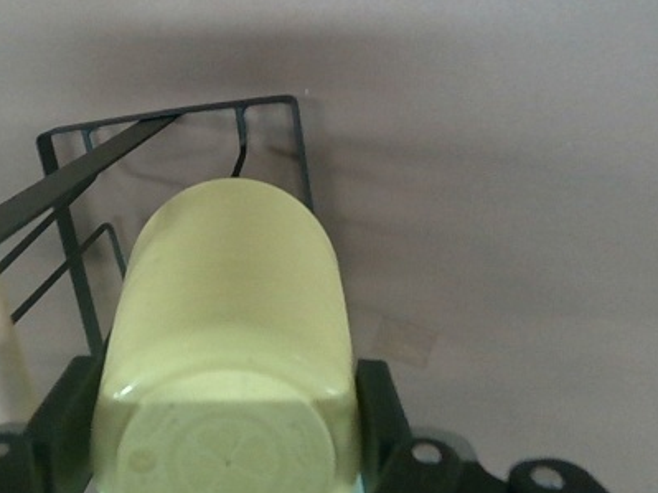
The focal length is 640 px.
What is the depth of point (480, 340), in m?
0.32
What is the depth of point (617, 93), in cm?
28.3
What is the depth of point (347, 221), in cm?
31.6
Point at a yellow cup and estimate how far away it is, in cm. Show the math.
Location: (226, 436)
Edge pixels: (106, 364), (352, 364)
Span in pixels = 352 − 106 = 246 px
True span ≈ 5.4 cm
Depth = focal length × true span ÷ span in pixels = 640 × 5.4 ÷ 246 = 14.0 cm
